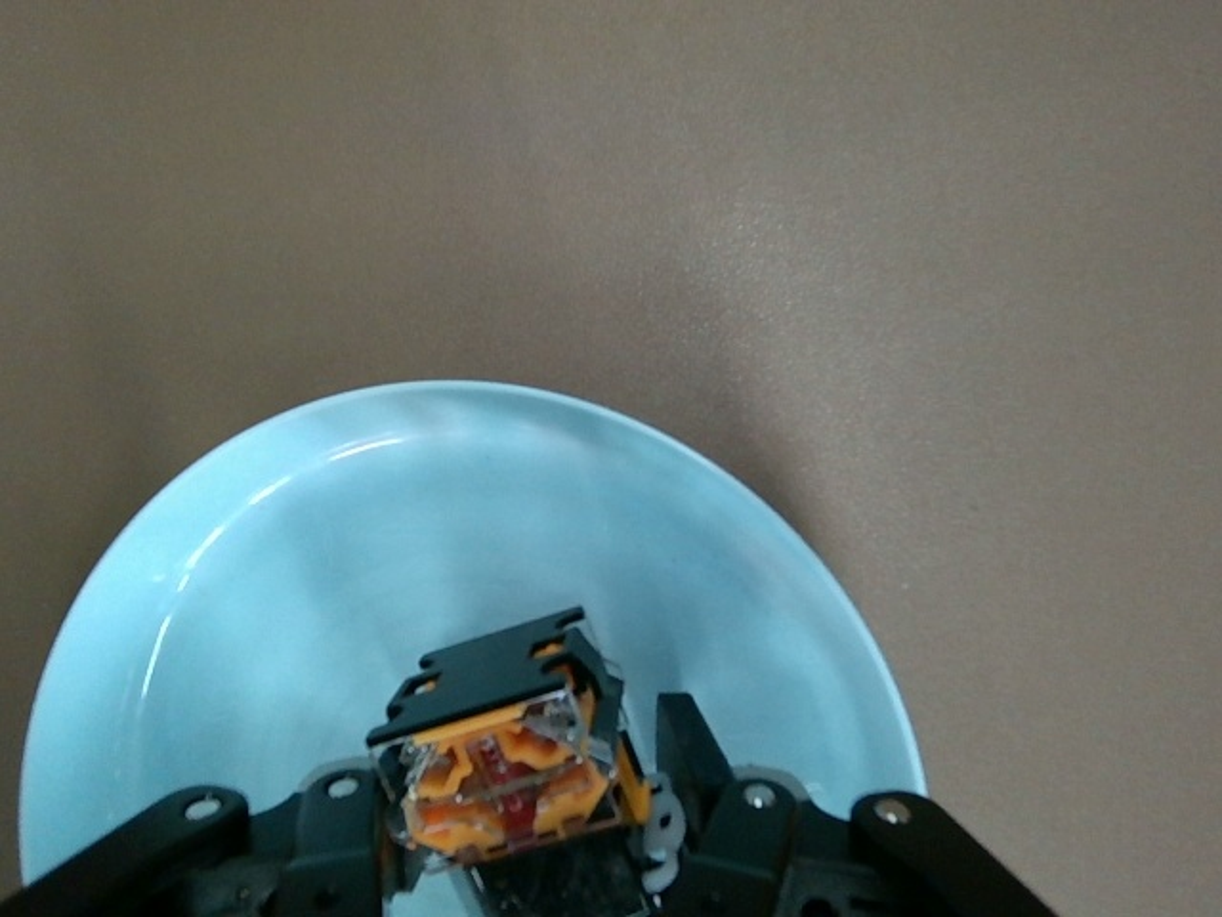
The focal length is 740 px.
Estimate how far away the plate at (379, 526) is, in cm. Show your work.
Physical size ≈ 15.4 cm
Edge pixels: (56, 644), (834, 582)
Apparent size = √((834 − 56)² + (644 − 582)²) = 780 px
Depth = focal length × physical size / apparent size = 740 × 15.4 / 780 = 14.6 cm
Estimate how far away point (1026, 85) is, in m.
0.151
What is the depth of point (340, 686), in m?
0.159
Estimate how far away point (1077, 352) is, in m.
0.151
